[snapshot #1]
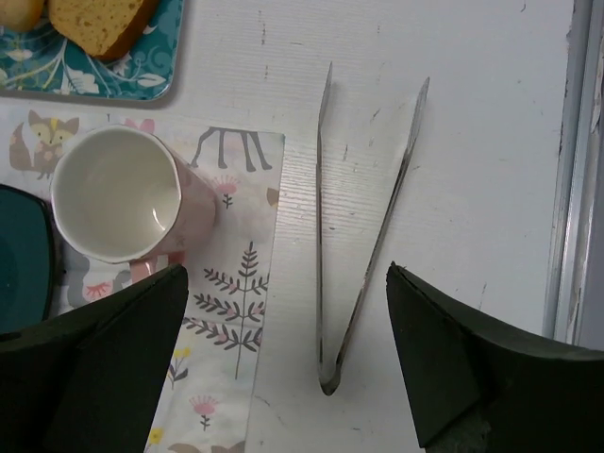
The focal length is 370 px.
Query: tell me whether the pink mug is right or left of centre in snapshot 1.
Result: left
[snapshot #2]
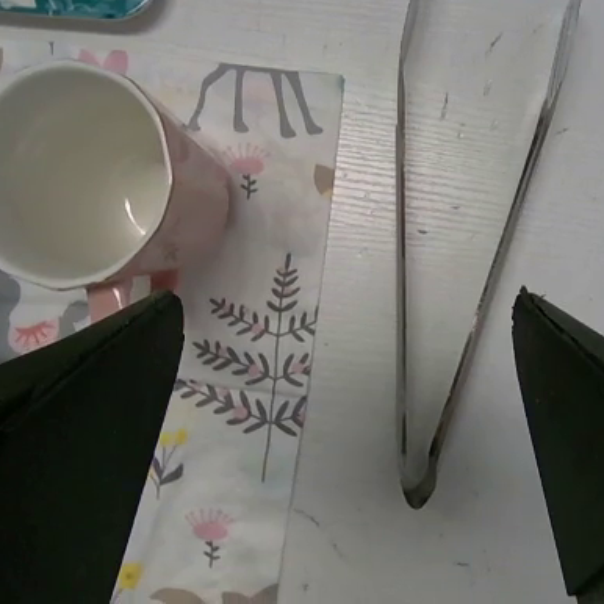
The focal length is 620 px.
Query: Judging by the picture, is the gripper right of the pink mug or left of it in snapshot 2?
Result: right
